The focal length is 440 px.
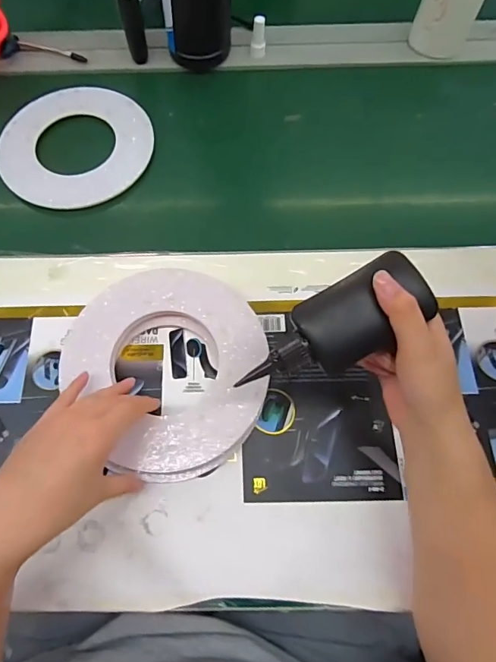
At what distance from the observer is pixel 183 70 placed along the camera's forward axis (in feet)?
1.980

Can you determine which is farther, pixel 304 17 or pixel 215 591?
pixel 304 17

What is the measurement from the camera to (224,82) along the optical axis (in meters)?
0.634

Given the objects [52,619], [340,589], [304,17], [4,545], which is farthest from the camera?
[304,17]

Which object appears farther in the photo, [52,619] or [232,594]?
[52,619]

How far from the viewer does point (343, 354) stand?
311 mm

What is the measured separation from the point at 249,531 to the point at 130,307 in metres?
0.237

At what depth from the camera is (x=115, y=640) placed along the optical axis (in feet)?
1.435

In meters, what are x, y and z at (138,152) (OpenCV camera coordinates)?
(-0.138, -0.224, 0.532)

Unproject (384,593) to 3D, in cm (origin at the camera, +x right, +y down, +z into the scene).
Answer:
(11.0, 21.2, 37.2)

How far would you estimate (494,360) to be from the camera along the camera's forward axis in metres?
0.455

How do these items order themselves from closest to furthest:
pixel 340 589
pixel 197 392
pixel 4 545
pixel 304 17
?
pixel 4 545
pixel 340 589
pixel 197 392
pixel 304 17

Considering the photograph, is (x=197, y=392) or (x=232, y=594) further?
(x=197, y=392)

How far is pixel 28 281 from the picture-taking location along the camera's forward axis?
0.464 metres

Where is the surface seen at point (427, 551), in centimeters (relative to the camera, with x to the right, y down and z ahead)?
(13.4, 16.5, 34.6)

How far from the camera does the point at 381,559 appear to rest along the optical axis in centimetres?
38.3

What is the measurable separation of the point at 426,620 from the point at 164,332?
0.328 m

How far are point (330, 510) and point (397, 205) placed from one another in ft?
1.642

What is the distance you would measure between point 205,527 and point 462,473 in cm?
21.4

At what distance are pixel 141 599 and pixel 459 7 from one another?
75.5 cm

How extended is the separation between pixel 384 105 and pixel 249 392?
513 mm

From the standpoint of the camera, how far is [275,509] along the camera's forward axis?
400 mm

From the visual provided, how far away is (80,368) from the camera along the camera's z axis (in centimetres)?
40.7
